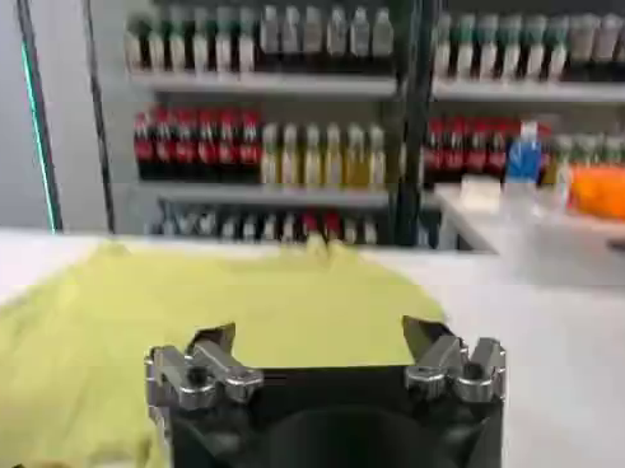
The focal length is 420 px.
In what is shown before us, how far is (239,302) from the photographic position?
42.8 centimetres

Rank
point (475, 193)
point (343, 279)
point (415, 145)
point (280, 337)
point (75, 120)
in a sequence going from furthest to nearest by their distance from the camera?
point (75, 120) > point (415, 145) > point (475, 193) > point (343, 279) > point (280, 337)

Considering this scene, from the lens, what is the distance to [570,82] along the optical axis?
1.301 m

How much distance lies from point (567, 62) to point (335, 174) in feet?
2.614

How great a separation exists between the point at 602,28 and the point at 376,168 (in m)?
0.789

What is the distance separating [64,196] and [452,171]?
1854 mm

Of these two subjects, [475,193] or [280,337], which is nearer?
[280,337]

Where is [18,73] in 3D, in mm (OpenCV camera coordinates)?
(-1315, -719, 1878)

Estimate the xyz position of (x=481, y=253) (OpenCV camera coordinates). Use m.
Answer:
(0.238, 0.028, 0.591)

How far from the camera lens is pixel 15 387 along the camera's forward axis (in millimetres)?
308

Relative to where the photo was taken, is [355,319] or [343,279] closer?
[355,319]

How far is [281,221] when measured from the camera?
1.438m

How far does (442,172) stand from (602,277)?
825mm

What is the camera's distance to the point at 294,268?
0.497m

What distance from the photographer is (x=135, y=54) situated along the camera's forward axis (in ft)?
4.213

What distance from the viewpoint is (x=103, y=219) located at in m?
2.125

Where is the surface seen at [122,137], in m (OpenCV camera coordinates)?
(-0.674, -0.341, 1.497)

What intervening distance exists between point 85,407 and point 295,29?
4.054 ft

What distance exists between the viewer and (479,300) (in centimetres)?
45.1

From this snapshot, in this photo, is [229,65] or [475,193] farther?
[229,65]

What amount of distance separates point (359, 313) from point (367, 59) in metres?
1.131

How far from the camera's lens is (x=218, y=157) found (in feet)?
4.429

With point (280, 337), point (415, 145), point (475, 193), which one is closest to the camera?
point (280, 337)
